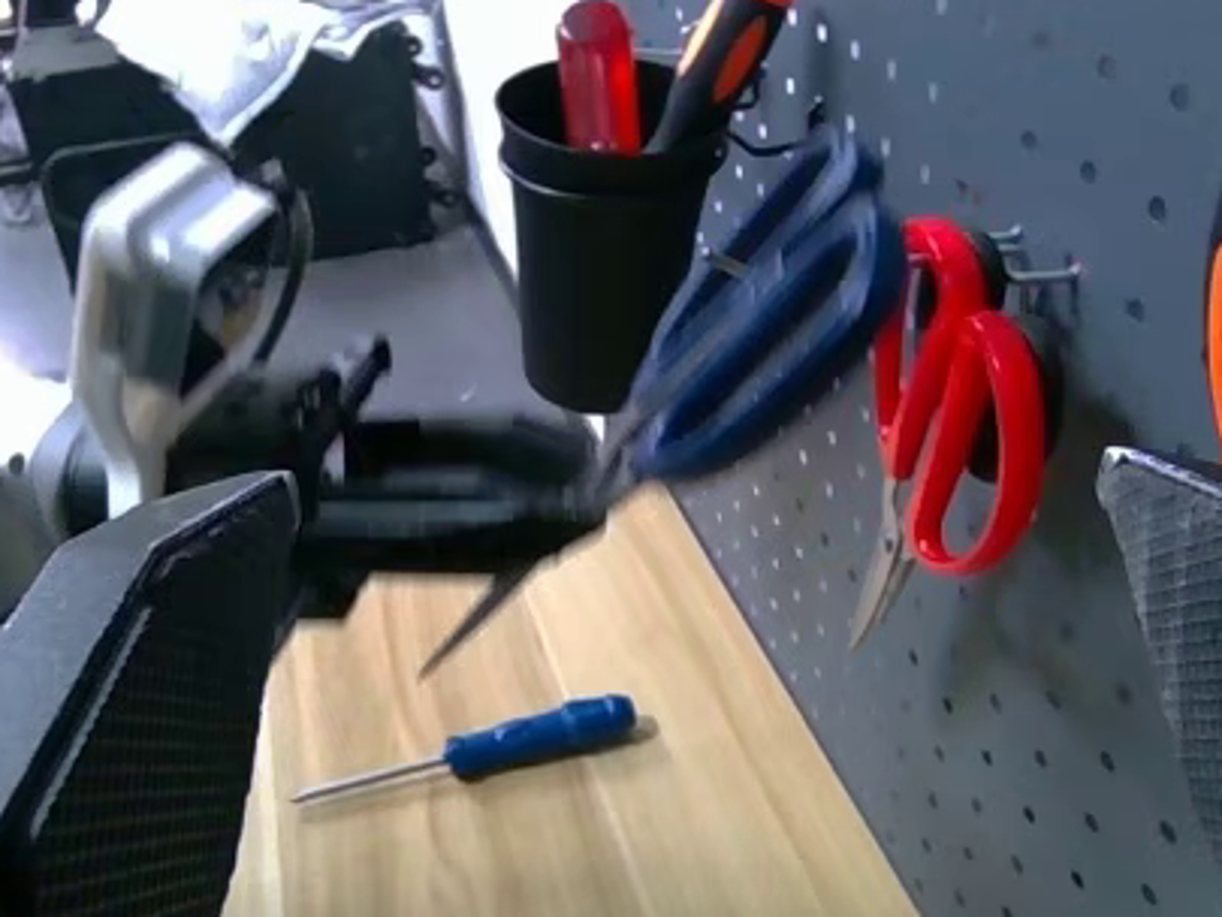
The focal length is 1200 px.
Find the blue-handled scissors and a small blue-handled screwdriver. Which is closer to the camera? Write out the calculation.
Blue-handled scissors: pixel (773, 312), depth: about 25.8 cm
Small blue-handled screwdriver: pixel (586, 725), depth: about 52.5 cm
Comparison: 25.8 < 52.5
Closer to the camera: blue-handled scissors
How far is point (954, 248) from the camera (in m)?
0.286
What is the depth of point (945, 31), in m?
0.331
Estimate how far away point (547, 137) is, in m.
0.420
